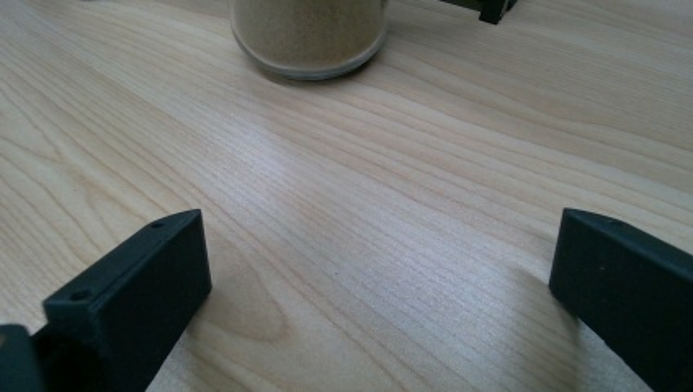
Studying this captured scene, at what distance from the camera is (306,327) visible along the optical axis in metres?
0.117

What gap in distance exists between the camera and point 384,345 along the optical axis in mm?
114

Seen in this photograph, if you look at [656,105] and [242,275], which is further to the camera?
[656,105]

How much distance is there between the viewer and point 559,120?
7.00 inches

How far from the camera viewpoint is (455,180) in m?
0.154

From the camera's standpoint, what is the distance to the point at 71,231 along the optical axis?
5.51 inches

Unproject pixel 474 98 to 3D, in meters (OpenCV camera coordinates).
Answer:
(0.068, -0.051, 0.188)

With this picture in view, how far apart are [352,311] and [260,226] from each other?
0.162 ft

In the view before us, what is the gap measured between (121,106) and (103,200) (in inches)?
2.43

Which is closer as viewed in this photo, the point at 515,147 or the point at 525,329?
the point at 525,329

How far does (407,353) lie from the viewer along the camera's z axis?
0.112 meters

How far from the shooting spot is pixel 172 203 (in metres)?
0.148

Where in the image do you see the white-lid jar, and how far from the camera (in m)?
[308,36], 0.173 m

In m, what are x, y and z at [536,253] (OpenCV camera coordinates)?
(0.072, 0.022, 0.133)

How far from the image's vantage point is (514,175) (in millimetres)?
156

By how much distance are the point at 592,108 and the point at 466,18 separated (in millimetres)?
105

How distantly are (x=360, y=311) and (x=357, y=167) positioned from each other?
6.5 cm

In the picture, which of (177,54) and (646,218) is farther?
(177,54)
